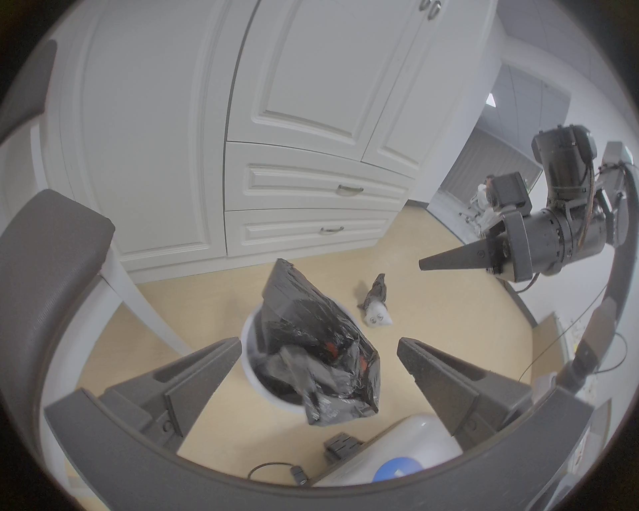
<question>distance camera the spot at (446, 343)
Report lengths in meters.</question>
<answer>0.639 meters</answer>
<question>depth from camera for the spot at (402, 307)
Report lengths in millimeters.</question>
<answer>725 millimeters</answer>
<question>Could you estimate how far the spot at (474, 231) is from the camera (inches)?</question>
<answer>99.3 inches</answer>
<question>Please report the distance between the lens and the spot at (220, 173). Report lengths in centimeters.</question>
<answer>34.7 centimeters</answer>
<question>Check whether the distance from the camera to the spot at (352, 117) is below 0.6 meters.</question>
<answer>yes</answer>
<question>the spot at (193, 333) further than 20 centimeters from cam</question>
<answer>yes</answer>
